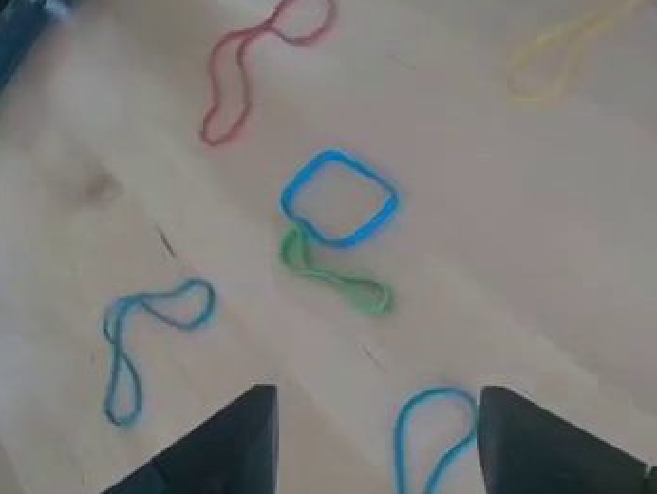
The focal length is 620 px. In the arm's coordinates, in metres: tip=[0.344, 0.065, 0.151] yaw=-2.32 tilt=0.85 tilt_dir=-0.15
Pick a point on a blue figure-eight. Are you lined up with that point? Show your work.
Blue figure-eight: at (114, 325)
Spot straight below the gripper: (571, 475)
Gap right in the image ≈ -0.262 m
Gap up in the image ≈ 0.099 m
Image right, in the arm's axes = (cos(yaw), sin(yaw)) = (cos(-2.32), sin(-2.32)) = (-0.681, -0.732)
Image up, in the arm's axes = (-sin(yaw), cos(yaw)) = (0.732, -0.681)
Move = gap right * image right + gap up * image up = -0.262 * (-0.681, -0.732) + 0.099 * (0.732, -0.681) = (0.251, 0.124) m
Goal = tip + move = (0.344, 0.065) + (0.251, 0.124) = (0.595, 0.189) m
Distance to move = sqrt(0.251^2 + 0.124^2) = 0.280 m
Lined up (within 0.02 m)? 0.280 >= 0.02, so no
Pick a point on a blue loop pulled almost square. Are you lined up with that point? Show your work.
Blue loop pulled almost square: at (338, 198)
Spot straight below the gripper: (571, 475)
Gap right in the image ≈ -0.100 m
Gap up in the image ≈ 0.144 m
Image right, in the arm's axes = (cos(yaw), sin(yaw)) = (cos(-2.32), sin(-2.32)) = (-0.681, -0.732)
Image up, in the arm's axes = (-sin(yaw), cos(yaw)) = (0.732, -0.681)
Move = gap right * image right + gap up * image up = -0.100 * (-0.681, -0.732) + 0.144 * (0.732, -0.681) = (0.174, -0.025) m
Goal = tip + move = (0.344, 0.065) + (0.174, -0.025) = (0.518, 0.040) m
Distance to move = sqrt(0.174^2 + (-0.025)^2) = 0.176 m
Lined up (within 0.02 m)? 0.176 >= 0.02, so no
